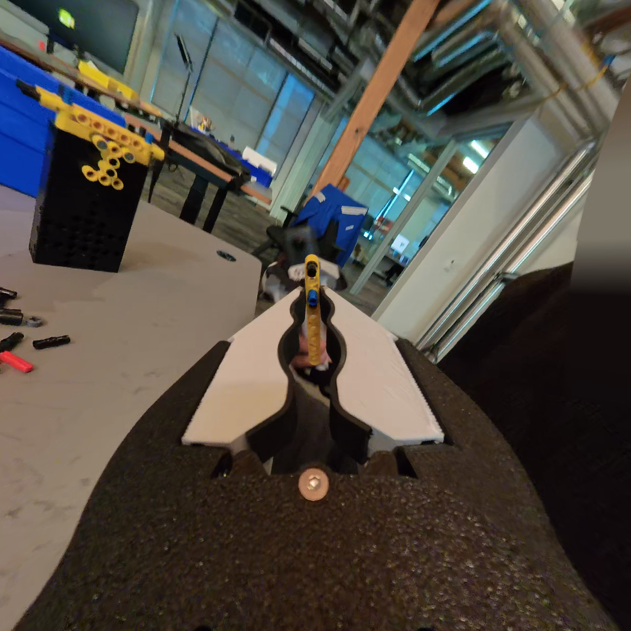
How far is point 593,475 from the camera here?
0.551ft

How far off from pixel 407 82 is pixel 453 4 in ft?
4.558

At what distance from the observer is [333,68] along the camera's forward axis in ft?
14.434

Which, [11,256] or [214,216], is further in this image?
[214,216]

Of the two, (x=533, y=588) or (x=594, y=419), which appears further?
(x=594, y=419)

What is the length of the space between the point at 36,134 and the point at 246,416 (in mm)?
371

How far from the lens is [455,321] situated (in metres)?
2.762

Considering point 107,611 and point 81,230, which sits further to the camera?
point 81,230

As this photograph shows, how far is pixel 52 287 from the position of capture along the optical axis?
0.200 metres

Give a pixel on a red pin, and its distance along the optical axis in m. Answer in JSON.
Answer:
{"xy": [17, 362], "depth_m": 0.140}

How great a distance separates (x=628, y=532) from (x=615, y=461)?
0.036 metres

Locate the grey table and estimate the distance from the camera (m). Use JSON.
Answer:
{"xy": [153, 341], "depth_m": 0.208}

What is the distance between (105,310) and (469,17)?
117.46 inches

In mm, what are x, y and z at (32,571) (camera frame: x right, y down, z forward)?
(-98, 89, 92)

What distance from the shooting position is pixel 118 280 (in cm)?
24.7

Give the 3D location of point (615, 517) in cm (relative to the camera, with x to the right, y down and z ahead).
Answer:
(17.3, 11.7, 15.3)

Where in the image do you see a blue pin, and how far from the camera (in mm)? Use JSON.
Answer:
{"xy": [312, 296], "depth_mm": 135}

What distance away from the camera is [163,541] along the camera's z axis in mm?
44

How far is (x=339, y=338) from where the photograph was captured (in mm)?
97

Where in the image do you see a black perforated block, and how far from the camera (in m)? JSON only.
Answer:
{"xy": [82, 211], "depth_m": 0.208}

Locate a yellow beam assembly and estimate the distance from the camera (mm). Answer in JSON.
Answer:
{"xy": [109, 136], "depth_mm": 190}

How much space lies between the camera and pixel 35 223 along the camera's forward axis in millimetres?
204
